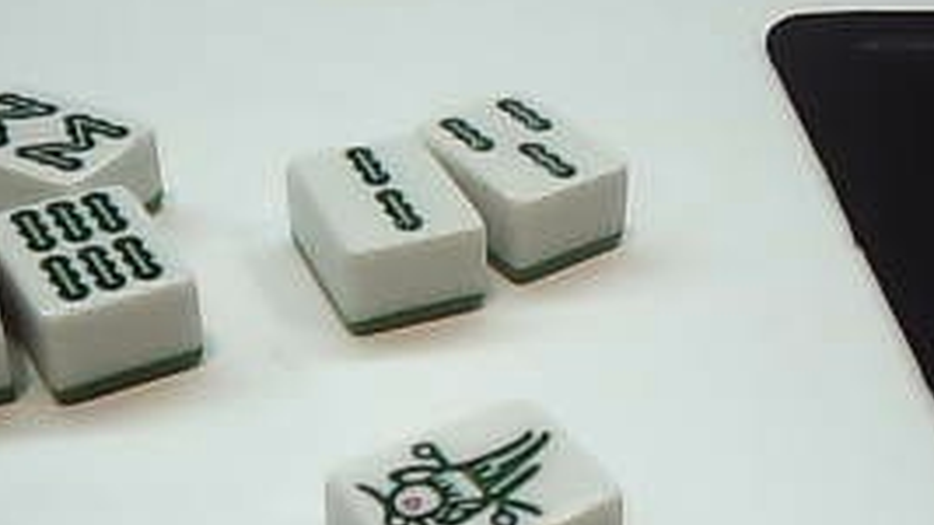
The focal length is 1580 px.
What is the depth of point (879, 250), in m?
0.368
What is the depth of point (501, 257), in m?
0.357
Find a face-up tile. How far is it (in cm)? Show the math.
Position in the image: (15, 281)
Edge pixels: (11, 318), (177, 262)
Apparent span = √((177 - 11)² + (318 - 262)²) = 175 px
Real span ≈ 3.5 cm
Distance = focal length · real span / apparent span = 1580 · 3.5 / 175 = 31.6 cm
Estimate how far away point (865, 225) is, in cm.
37.6
